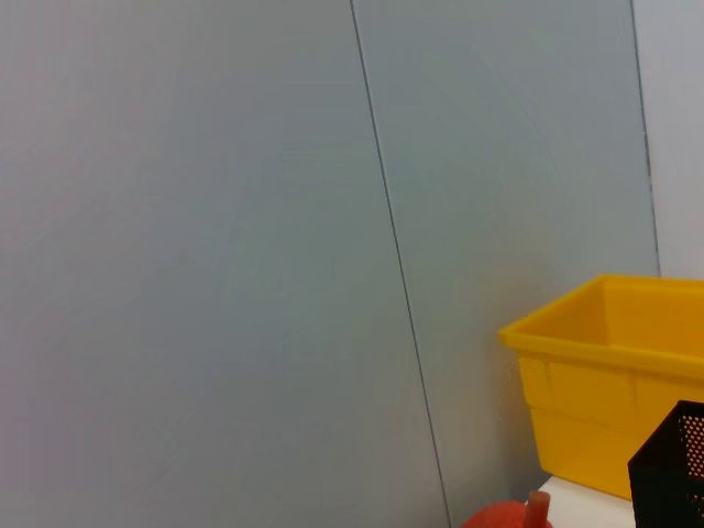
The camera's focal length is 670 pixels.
the point at (355, 243) to the point at (166, 395) depth separation - 3.2 inches.
farther from lens, the point at (407, 400) or the point at (97, 107) - The point at (407, 400).
depth reading for the point at (546, 372) - 18.1 inches.
nearer to lens (the point at (638, 491) / the point at (451, 155)) - The point at (638, 491).
